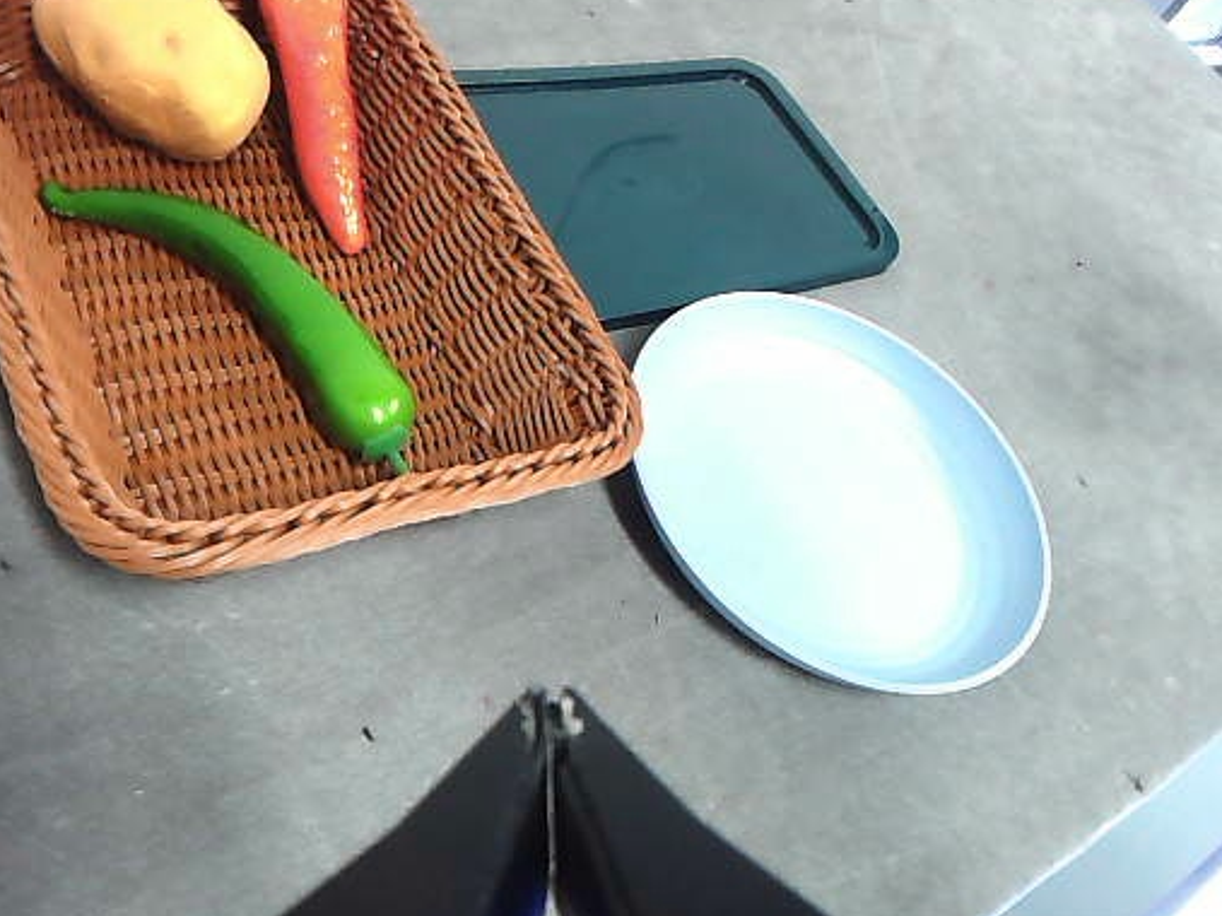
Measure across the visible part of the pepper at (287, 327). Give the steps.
Physical size ≈ 14.0 cm
Edge pixels: (119, 191), (411, 428)
Size in the image = sqrt((411 - 119)^2 + (428 - 191)^2) = 376 px
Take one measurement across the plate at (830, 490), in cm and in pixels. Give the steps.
Physical size ≈ 19.4 cm
Edge pixels: (641, 353), (1033, 638)
Size in the image = sqrt((1033 - 641)^2 + (638 - 353)^2) = 485 px
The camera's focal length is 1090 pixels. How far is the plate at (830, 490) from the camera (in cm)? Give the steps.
Depth = focal length * physical size / size in the image = 1090 * 19.4 / 485 = 43.6 cm
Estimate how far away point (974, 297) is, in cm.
59.4
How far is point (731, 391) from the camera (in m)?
0.484
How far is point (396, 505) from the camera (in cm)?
31.8
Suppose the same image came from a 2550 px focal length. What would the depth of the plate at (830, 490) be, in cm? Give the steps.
Depth = focal length * physical size / size in the image = 2550 * 19.4 / 485 = 102.0 cm
